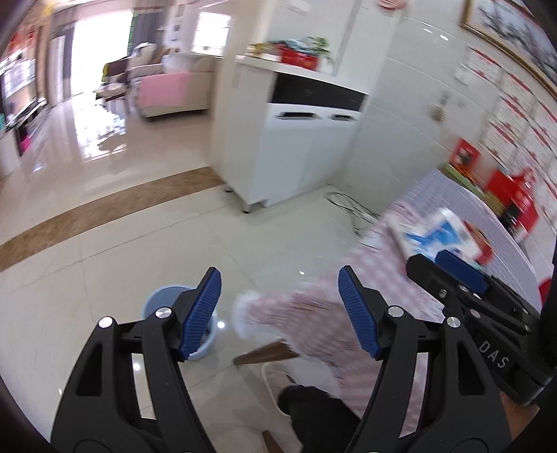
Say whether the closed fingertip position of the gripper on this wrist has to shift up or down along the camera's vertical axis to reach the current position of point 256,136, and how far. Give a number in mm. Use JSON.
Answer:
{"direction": "up", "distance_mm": 416}

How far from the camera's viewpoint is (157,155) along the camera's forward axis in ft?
5.135

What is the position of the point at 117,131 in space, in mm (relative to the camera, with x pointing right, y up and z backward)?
(-1794, 910, -1725)

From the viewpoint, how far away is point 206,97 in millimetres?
2272

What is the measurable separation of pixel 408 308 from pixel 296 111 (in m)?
1.003

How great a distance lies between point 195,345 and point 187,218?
121.3 cm

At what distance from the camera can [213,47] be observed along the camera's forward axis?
211.6 centimetres

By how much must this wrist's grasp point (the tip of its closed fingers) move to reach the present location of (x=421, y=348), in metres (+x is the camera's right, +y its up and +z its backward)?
(0.056, -0.018, 0.072)

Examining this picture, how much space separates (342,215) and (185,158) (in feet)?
4.394

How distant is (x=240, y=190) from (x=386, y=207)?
110.7 cm

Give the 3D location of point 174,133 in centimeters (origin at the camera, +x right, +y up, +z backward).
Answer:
(-109.5, 84.3, -192.2)

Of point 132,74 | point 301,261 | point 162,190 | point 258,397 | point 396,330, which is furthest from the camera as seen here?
point 132,74

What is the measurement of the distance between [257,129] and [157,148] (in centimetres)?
120.5

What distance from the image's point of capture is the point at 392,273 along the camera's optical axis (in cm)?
25.5

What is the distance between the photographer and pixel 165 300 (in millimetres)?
618

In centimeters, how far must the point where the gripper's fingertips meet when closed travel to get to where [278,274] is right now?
97.5

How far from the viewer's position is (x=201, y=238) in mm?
1100

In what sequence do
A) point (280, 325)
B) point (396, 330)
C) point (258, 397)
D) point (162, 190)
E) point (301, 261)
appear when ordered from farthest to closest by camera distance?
point (162, 190), point (301, 261), point (258, 397), point (280, 325), point (396, 330)

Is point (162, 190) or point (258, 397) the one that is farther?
point (162, 190)

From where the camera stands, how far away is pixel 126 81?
241.2cm

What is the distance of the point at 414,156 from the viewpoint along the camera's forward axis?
1241mm

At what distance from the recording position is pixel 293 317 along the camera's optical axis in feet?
0.895

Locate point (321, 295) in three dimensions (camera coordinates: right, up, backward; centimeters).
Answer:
(4.7, -9.1, -22.9)

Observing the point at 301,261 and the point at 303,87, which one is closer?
the point at 303,87

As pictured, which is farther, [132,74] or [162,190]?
[132,74]

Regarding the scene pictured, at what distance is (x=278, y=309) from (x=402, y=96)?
1.534 metres

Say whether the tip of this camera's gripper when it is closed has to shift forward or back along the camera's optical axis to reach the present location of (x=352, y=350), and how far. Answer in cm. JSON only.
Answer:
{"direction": "forward", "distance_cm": 8.5}
